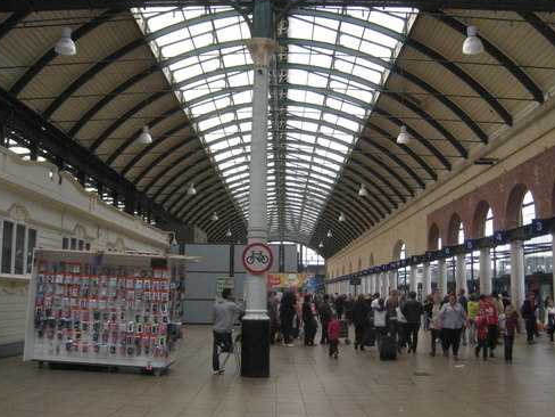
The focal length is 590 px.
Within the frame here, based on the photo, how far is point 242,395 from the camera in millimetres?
8861

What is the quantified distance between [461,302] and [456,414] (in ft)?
34.8

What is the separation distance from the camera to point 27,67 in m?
18.2

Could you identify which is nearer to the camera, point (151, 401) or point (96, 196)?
point (151, 401)

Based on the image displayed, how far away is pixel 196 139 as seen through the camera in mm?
31393

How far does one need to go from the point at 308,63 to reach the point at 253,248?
48.0ft

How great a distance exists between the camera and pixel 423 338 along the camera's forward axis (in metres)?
20.8

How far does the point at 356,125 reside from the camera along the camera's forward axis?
29351 millimetres

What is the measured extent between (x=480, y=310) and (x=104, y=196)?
21.8m

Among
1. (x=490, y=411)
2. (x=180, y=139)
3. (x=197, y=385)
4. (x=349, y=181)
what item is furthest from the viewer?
(x=349, y=181)

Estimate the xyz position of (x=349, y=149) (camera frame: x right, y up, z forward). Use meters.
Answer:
(4.00, 3.24, 32.63)

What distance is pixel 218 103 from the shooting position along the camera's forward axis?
28182 mm

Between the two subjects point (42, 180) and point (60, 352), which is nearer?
point (60, 352)

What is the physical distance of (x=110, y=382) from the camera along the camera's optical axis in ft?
32.5

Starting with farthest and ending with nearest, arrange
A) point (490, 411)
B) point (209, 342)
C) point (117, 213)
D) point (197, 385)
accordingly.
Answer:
point (117, 213) > point (209, 342) > point (197, 385) > point (490, 411)

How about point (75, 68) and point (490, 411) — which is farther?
point (75, 68)

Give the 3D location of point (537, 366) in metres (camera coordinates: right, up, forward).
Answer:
(5.50, -3.33, 12.40)

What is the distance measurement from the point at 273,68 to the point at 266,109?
1247 cm

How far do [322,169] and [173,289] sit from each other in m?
28.6

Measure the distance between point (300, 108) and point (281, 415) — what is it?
74.7ft

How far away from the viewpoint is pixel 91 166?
26.8 m

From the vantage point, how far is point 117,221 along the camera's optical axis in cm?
2354

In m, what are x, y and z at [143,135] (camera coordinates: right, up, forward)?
(-4.58, 2.52, 20.50)
